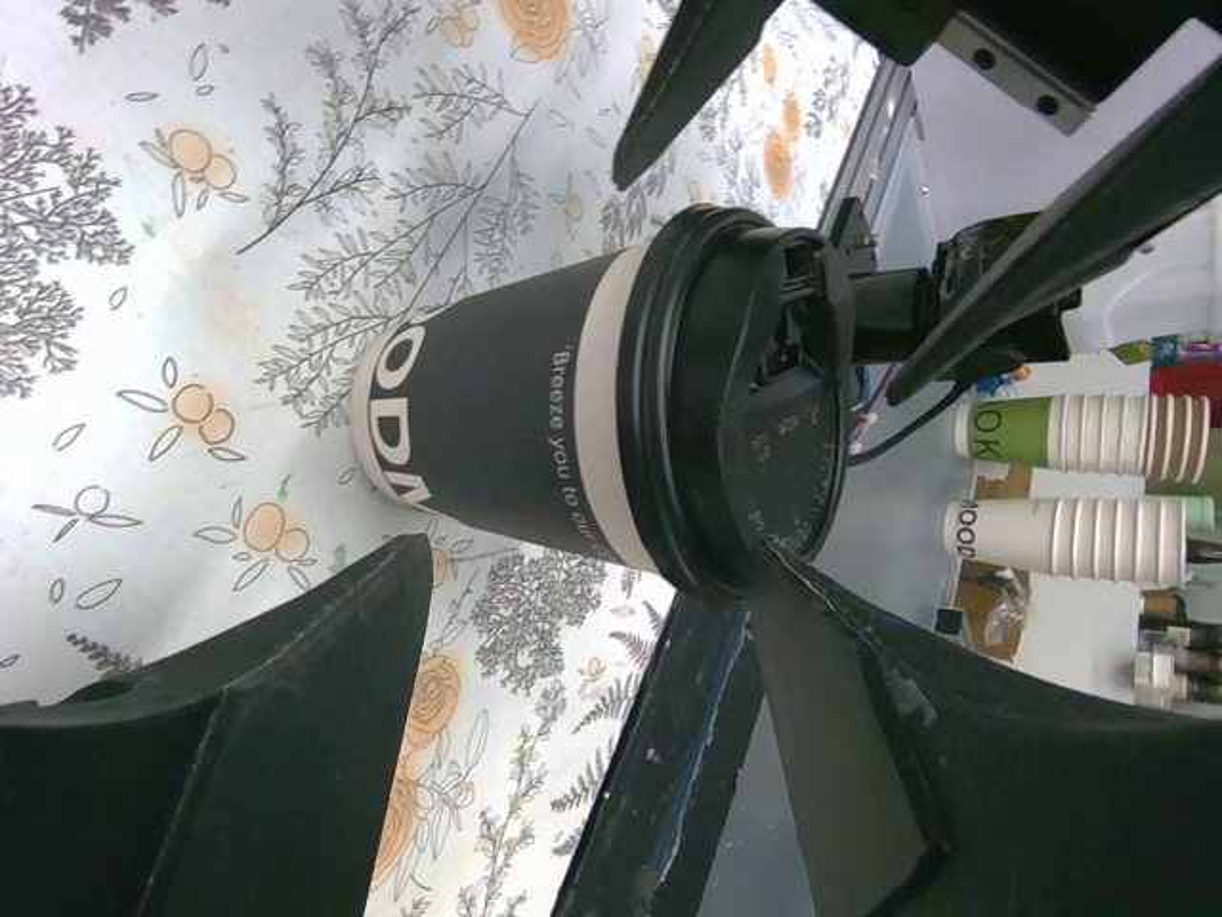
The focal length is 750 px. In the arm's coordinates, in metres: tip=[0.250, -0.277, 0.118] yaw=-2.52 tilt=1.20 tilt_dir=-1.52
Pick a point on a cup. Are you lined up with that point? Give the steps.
Cup: at (634, 409)
Spot straight below the gripper: (306, 535)
Error right in the image ≈ -0.005 m (measured parallel to the ground, though from here the point appears right of the landing spot)
Error up in the image ≈ 0.028 m
Image right, in the arm's axes = (cos(yaw), sin(yaw)) = (cos(-2.52), sin(-2.52)) = (-0.813, -0.582)
Image up, in the arm's axes = (-sin(yaw), cos(yaw)) = (0.582, -0.813)
Move = error right * image right + error up * image up = -0.005 * (-0.813, -0.582) + 0.028 * (0.582, -0.813) = (0.020, -0.020) m
Target = tip + move = (0.250, -0.277) + (0.020, -0.020) = (0.270, -0.297) m
Length of the move = sqrt(0.020^2 + (-0.020)^2) = 0.028 m
Lined up (within 0.02 m)? 0.028 >= 0.02, so no
